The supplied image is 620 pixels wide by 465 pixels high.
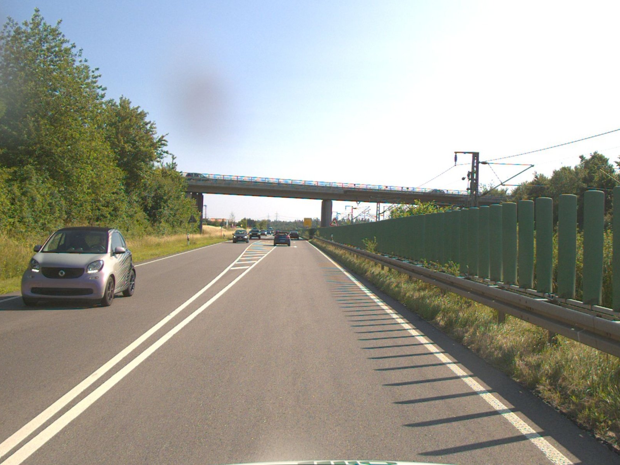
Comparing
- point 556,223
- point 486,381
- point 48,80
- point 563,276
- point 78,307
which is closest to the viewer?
point 486,381

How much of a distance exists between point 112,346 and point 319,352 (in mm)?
2767

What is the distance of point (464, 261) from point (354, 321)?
2614 millimetres

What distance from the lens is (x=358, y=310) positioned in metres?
12.5

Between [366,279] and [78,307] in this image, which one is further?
[366,279]

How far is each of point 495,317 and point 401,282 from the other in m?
7.89

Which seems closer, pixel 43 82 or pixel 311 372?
pixel 311 372

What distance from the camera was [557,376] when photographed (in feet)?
21.4

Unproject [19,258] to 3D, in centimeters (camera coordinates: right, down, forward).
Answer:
(-1045, 89, 2261)

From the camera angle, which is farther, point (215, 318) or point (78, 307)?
point (78, 307)

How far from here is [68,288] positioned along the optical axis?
13.3m

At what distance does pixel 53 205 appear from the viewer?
2813 centimetres

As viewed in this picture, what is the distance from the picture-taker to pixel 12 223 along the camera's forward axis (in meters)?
24.0

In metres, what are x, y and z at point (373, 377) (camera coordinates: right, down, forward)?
(0.68, 1.48, 6.69)

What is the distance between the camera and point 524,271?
349 inches

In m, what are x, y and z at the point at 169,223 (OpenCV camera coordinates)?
(-13.92, -0.89, 62.35)

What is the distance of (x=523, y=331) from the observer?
9.10 meters

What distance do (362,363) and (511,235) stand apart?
3.51m

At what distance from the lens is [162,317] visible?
441 inches

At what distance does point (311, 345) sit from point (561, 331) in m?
3.26

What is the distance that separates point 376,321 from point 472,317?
1.73 meters

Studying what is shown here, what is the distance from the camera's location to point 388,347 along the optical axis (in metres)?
8.57

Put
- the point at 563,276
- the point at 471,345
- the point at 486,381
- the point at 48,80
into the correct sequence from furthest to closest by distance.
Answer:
the point at 48,80 → the point at 471,345 → the point at 563,276 → the point at 486,381
